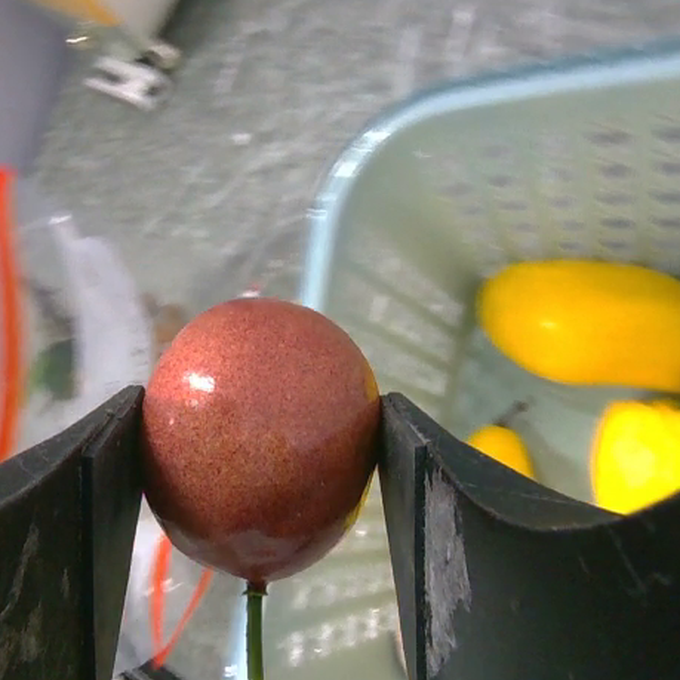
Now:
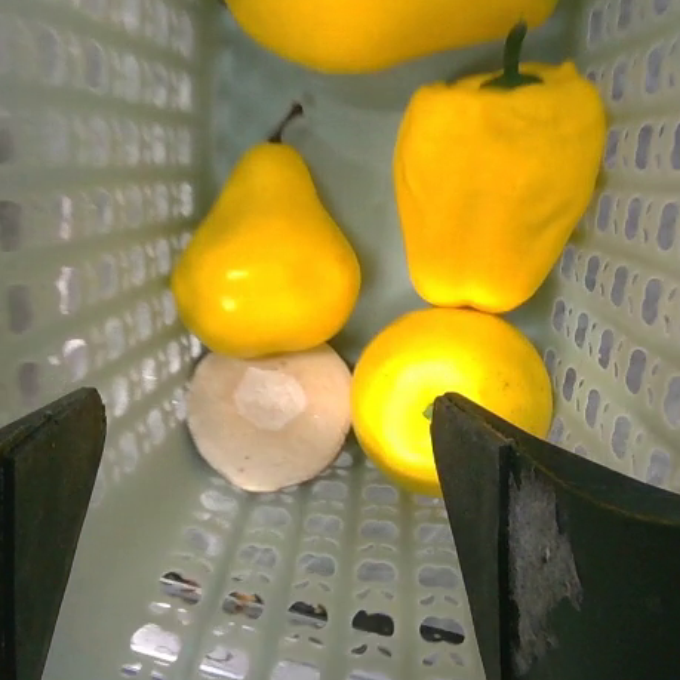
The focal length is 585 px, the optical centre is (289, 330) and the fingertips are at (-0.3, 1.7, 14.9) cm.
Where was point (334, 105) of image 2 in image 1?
[550, 408]
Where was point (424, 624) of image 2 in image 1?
out of view
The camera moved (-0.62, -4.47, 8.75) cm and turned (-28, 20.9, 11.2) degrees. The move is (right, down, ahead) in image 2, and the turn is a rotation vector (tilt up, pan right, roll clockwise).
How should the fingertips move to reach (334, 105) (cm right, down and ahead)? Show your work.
Match in image 1: (550, 408)
Lens distortion: small, but the point shifts too little to triangulate reliably
Depth ≈ 24.8 cm
Right of the camera = (x − centre x) × depth ÷ focal length = (334 − 289) × 24.8 ÷ 585 = 1.9 cm
Down from the camera = (y − centre y) × depth ÷ focal length = (105 − 330) × 24.8 ÷ 585 = -9.5 cm
From the fingertips = (right, down, depth) − fingertips = (1.9, -9.5, 24.8) − (-0.3, 1.7, 14.9) = (2.2, -11.2, 9.9) cm
Is that point where the fingertips would close? no
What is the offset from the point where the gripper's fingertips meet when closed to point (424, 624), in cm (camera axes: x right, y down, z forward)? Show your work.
Match in image 1: out of view, so can't triangulate
Depth ≈ 18.3 cm
Right of the camera = (x − centre x) × depth ÷ focal length = (424 − 289) × 18.3 ÷ 585 = 4.2 cm
Down from the camera = (y − centre y) × depth ÷ focal length = (624 − 330) × 18.3 ÷ 585 = 9.2 cm
From the fingertips = (right, down, depth) − fingertips = (4.2, 9.2, 18.3) − (-0.3, 1.7, 14.9) = (4.5, 7.5, 3.4) cm
Is that point where the fingertips would close? no
